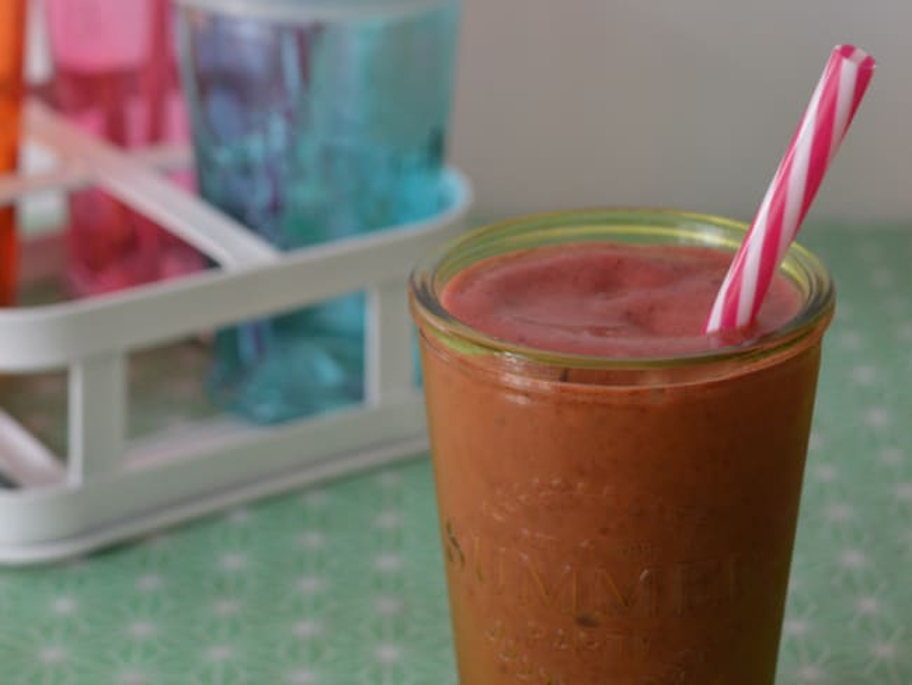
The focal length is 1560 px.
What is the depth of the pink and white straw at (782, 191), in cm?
45.2
